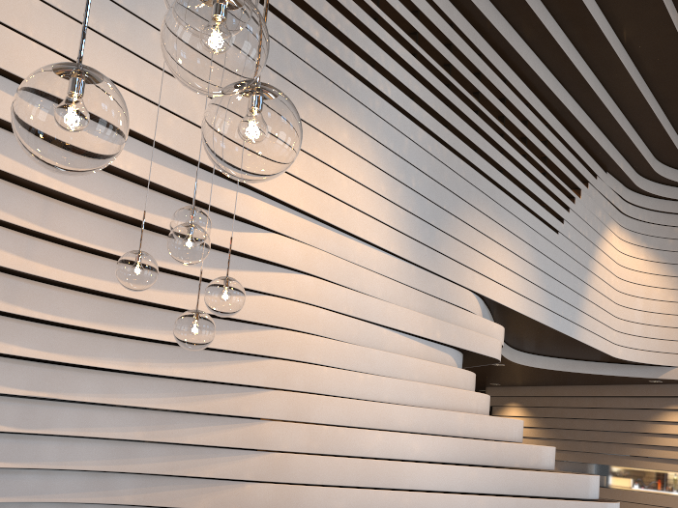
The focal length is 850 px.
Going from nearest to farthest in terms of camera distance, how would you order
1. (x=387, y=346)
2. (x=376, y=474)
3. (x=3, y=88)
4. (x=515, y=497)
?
(x=3, y=88) → (x=376, y=474) → (x=515, y=497) → (x=387, y=346)

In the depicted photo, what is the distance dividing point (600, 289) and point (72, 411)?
7649mm

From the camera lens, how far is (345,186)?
18.4ft

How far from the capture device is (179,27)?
1.31 meters

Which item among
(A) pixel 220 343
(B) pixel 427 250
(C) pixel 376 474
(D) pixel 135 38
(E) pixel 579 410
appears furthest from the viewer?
(E) pixel 579 410

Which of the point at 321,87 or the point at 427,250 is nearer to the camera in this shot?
the point at 321,87

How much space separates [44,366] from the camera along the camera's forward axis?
4.27 meters

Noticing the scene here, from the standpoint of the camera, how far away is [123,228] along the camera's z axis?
4290 millimetres

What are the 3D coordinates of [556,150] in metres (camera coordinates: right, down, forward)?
(2.40, -1.15, 9.40)

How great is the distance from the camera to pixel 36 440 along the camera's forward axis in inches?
174

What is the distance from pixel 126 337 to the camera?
4655 millimetres

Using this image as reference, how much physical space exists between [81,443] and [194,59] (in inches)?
146

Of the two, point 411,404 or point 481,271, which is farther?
point 481,271

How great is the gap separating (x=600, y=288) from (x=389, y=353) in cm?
556

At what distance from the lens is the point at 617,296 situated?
1119cm

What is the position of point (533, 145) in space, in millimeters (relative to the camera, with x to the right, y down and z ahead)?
(2011, -1122, 8813)

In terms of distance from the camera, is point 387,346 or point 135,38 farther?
point 387,346

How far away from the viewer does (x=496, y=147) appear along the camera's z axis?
26.1 feet

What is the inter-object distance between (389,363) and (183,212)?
265 cm

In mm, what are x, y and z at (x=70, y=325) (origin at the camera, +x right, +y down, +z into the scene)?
(-1337, 362, 4306)

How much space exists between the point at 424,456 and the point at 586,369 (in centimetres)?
685

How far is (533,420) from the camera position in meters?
14.8

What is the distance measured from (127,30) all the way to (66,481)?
7.76ft
